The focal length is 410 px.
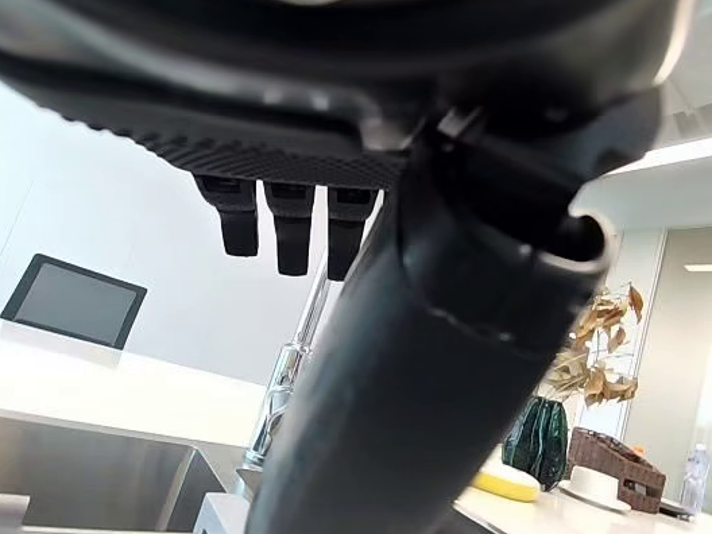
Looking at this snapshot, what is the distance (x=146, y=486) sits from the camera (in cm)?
41.3

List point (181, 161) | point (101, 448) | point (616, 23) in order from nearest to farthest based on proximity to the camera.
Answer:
1. point (616, 23)
2. point (181, 161)
3. point (101, 448)

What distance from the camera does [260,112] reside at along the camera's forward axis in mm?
57

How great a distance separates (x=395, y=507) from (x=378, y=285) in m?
0.040

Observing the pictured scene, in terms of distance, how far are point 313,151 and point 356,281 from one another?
0.022 m

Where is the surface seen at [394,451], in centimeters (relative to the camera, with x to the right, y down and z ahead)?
(0.6, 2.9, 6.4)

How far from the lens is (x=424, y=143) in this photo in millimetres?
58

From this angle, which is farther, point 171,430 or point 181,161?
point 171,430

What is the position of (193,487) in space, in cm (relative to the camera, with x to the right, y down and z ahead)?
(-16.6, 22.4, 41.1)

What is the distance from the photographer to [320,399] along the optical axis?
2.73 inches

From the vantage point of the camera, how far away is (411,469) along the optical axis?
6.5 cm

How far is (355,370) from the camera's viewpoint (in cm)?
6.3

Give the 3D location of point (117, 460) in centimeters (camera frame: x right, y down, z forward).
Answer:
(-24.2, 19.7, 41.2)

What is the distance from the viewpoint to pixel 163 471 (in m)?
0.427

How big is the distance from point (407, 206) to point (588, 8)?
0.093ft

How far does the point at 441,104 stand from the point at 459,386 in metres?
0.039

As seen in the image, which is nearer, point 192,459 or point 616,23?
point 616,23

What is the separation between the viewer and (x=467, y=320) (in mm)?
55

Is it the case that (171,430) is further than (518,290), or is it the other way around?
(171,430)

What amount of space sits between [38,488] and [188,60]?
473 millimetres

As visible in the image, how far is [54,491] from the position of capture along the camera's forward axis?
14.66 inches

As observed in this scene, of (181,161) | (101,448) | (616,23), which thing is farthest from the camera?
(101,448)
